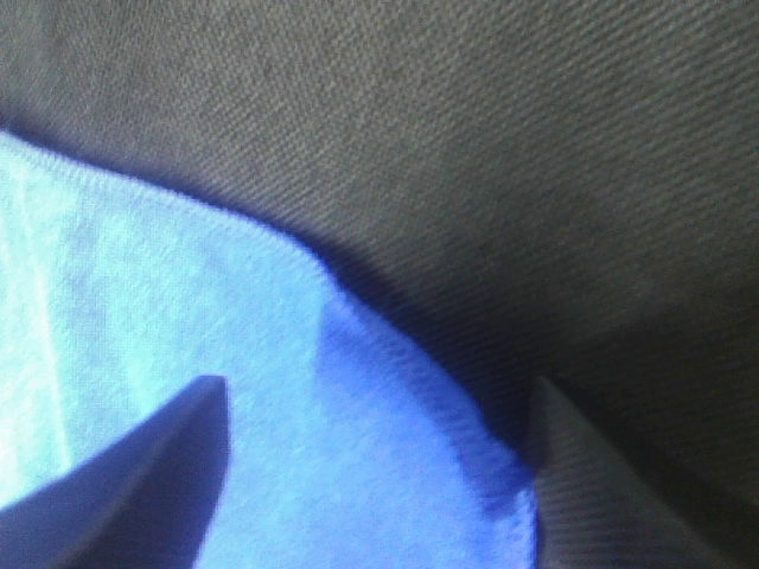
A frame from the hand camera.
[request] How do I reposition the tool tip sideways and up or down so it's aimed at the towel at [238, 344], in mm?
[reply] left 34mm, then up 3mm
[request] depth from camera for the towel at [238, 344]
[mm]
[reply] 143mm
